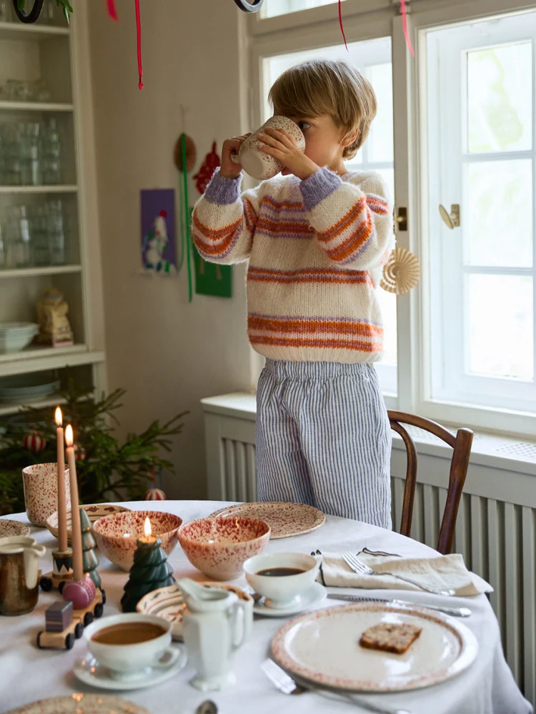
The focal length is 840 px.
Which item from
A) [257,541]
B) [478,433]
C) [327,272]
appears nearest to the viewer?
[257,541]

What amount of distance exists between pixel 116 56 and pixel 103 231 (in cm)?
63

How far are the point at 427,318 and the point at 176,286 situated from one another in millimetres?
986

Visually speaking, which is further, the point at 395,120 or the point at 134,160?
the point at 134,160

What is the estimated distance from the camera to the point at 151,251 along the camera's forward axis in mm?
2943

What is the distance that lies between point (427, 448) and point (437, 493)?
12cm

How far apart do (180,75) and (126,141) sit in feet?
1.22

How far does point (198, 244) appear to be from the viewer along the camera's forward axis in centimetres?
166

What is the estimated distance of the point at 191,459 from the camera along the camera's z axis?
9.51 ft

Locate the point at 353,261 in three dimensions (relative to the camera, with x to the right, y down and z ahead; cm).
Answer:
(15, -17, 147)

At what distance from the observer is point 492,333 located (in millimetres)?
2242

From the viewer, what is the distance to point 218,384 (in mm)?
2801

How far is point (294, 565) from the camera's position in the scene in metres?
1.11

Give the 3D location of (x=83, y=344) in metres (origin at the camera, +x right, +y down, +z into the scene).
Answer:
(-0.69, -0.05, 3.15)

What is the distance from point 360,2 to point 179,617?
1740 mm

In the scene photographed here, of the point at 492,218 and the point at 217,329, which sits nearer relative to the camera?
the point at 492,218

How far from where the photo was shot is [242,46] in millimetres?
2531

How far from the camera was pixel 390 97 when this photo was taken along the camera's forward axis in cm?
234

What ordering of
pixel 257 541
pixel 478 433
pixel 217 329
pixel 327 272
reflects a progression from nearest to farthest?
pixel 257 541 < pixel 327 272 < pixel 478 433 < pixel 217 329

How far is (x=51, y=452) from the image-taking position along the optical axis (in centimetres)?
262

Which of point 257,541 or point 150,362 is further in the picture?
point 150,362

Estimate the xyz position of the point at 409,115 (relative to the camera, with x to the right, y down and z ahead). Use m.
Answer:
(0.36, -0.62, 2.15)

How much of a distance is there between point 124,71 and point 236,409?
131cm
